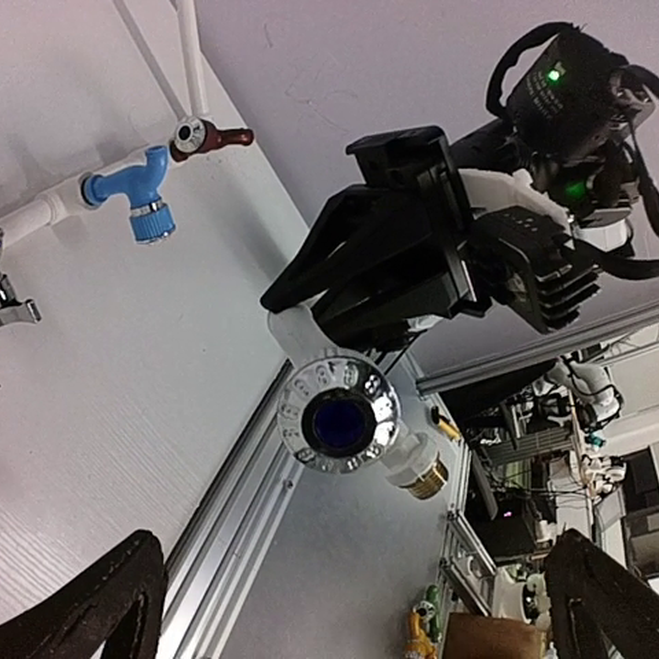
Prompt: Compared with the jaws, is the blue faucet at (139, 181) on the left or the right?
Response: left

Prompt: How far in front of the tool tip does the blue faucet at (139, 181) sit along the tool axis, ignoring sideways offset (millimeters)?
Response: 307 mm

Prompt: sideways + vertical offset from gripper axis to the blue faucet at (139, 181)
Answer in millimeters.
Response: left: 188 mm and up: 41 mm

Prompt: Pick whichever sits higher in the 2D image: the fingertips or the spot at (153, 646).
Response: the fingertips

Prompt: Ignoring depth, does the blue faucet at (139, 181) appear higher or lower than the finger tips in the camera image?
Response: higher

